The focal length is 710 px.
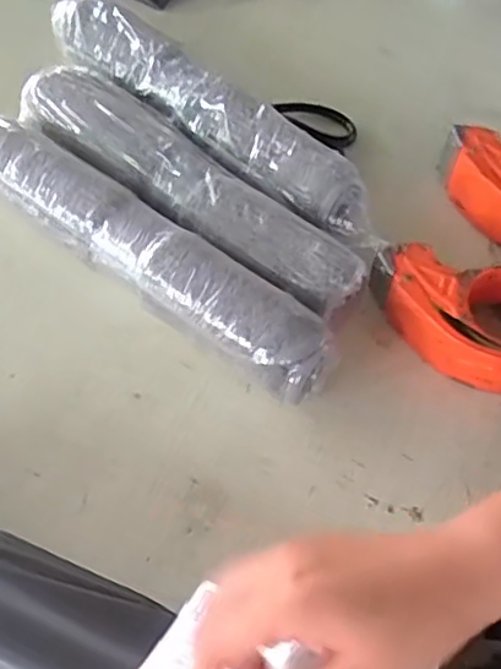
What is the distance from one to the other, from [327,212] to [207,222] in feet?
0.36

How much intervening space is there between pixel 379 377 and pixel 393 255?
10.6 cm

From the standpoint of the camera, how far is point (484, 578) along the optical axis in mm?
286

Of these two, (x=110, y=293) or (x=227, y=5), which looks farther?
(x=227, y=5)

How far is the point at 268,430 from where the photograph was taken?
1.855 ft

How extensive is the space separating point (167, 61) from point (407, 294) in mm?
362

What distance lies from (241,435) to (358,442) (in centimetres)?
9.2

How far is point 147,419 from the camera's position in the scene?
1.885 feet

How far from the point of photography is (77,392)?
58.9 centimetres

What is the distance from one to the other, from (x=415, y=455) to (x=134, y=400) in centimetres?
23.1

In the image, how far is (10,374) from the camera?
59.2 centimetres

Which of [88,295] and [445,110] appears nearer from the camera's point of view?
[88,295]

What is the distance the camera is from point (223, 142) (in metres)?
0.69

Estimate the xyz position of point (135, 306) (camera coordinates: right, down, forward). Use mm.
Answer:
(-101, -24, 629)

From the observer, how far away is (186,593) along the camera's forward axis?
0.50 m

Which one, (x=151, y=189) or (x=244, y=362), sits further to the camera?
(x=151, y=189)

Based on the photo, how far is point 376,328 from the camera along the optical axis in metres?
0.63

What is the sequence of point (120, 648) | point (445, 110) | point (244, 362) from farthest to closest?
point (445, 110) → point (244, 362) → point (120, 648)

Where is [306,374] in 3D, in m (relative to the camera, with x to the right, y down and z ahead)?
(0.043, 0.030, 0.542)

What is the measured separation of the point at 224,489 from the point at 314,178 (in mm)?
292

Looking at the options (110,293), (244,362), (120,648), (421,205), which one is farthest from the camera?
(421,205)

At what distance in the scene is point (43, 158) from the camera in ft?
2.12

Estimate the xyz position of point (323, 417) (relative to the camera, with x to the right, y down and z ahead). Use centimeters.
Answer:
(6.0, 6.7, 57.4)
